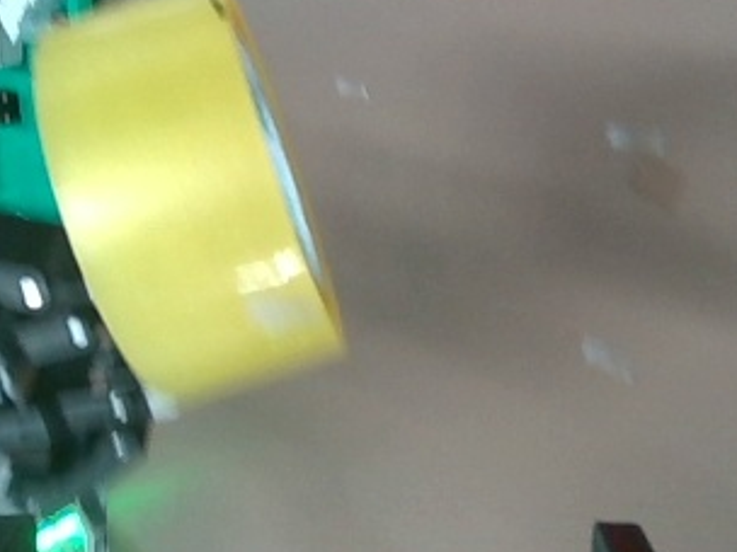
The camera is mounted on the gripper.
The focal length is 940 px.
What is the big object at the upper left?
A roll of yellow tape
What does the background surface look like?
It is a plain brownish-grey surface with a few pale marks or scraps on it.
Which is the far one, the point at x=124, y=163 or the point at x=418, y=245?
The point at x=418, y=245.
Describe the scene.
A blurry close-up shows a large, shiny yellow roll beside black and green mechanical parts at the left edge. Behind it is a mostly bare, brownish-grey surface with a few pale marks. A green light glows in the lower left, and a small dark object pokes in at the bottom right.
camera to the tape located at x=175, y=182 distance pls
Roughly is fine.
242 millimeters.
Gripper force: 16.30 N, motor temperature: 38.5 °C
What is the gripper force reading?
16.30 N
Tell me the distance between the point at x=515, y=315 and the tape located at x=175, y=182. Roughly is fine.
371 millimeters.
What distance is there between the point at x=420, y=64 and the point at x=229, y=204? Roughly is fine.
363 millimeters.
